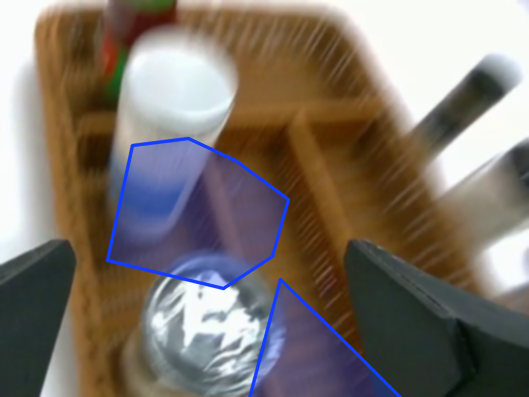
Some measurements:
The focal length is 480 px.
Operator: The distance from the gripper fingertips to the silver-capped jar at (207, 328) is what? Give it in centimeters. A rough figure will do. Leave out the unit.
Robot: 7
